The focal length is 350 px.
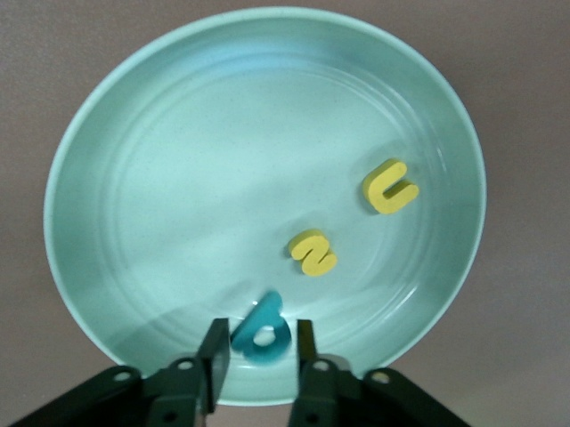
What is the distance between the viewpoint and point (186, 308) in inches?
7.39

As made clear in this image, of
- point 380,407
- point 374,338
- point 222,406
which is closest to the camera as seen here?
point 380,407

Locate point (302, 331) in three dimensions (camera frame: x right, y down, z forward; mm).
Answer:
(6, 49, 144)

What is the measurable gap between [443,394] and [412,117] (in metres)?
0.221

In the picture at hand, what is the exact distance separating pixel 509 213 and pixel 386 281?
0.276ft

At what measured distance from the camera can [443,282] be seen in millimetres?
187

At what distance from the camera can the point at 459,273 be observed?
0.181m

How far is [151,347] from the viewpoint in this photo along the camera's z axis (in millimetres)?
181

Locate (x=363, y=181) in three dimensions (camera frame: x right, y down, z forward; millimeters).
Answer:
(39, -17, 174)

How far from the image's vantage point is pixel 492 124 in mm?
176

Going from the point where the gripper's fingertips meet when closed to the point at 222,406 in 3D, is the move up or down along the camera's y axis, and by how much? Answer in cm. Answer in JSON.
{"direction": "down", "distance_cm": 7.0}

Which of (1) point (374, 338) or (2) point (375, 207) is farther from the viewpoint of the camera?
(1) point (374, 338)

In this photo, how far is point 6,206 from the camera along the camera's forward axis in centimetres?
15.7

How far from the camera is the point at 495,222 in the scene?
0.203m

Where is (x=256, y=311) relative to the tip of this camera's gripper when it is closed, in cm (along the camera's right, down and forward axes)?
(-0.6, -0.6, 2.7)

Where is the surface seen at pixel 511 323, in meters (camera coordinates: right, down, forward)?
(0.159, 0.077, 0.242)

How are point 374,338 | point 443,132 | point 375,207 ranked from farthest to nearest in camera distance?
point 374,338 → point 375,207 → point 443,132

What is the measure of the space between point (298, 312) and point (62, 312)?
129 mm

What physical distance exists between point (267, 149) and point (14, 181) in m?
0.114

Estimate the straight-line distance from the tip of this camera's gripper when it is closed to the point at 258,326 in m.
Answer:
0.026

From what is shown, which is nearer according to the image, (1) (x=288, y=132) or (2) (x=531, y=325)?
(1) (x=288, y=132)

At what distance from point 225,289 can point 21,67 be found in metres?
0.133

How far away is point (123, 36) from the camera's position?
0.136 m

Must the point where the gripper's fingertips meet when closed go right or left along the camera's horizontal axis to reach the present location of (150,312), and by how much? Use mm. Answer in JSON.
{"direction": "left", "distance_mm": 61}

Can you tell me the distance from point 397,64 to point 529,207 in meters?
0.131

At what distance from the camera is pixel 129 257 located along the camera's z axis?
17.0 cm

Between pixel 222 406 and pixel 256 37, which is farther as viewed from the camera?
pixel 222 406
